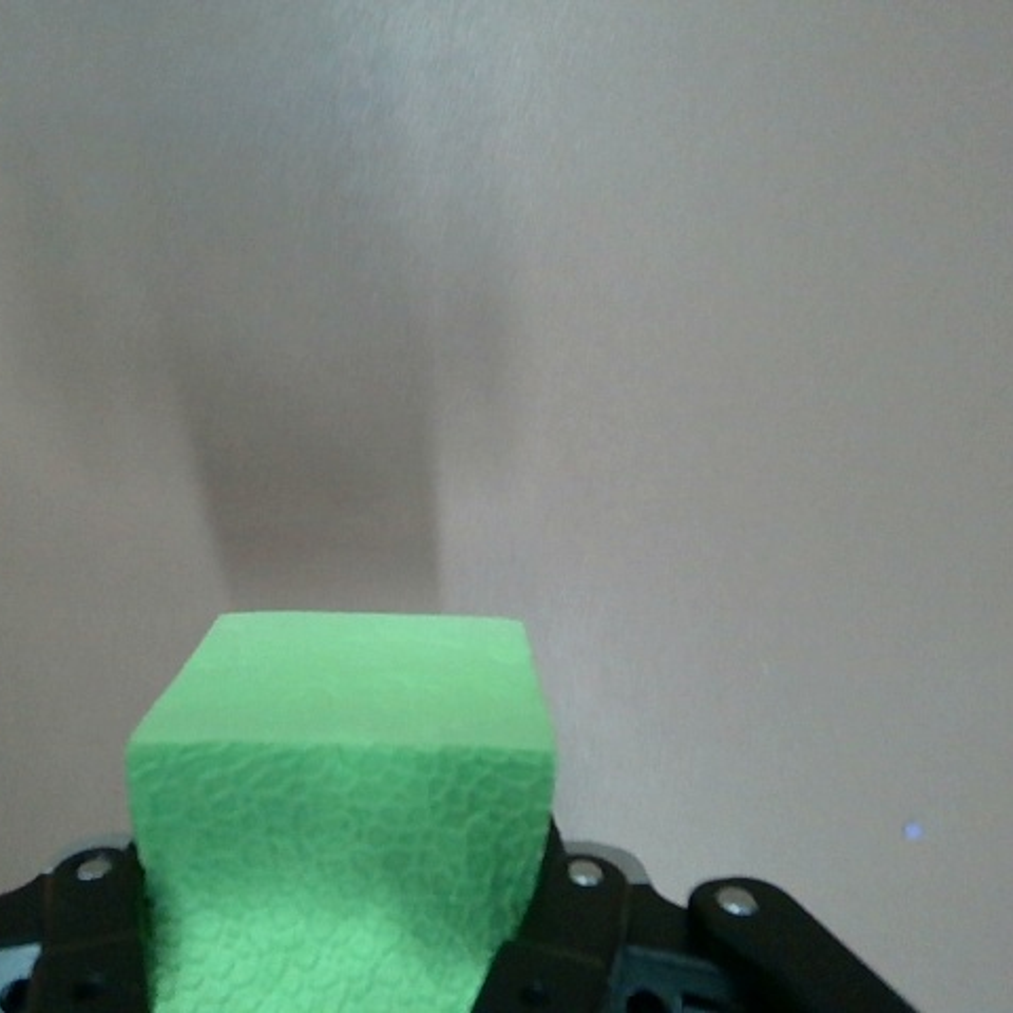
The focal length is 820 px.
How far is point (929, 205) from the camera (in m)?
0.230
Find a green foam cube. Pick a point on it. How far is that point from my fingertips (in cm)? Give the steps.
Where the fingertips would meet: pixel (362, 824), depth ≈ 16.4 cm
Green foam cube: pixel (338, 775), depth ≈ 11.1 cm
Ahead = object depth − fingertip depth = 11.1 − 16.4 = -5.3 cm
Right of the fingertips ≈ 0.0 cm
Down from the fingertips ≈ -2.7 cm
Distance = √(ahead² + right² + down²) = √((-5.3)² + 0.0² + (-2.7)²) = 5.9 cm
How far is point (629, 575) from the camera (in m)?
0.249
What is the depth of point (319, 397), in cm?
24.0
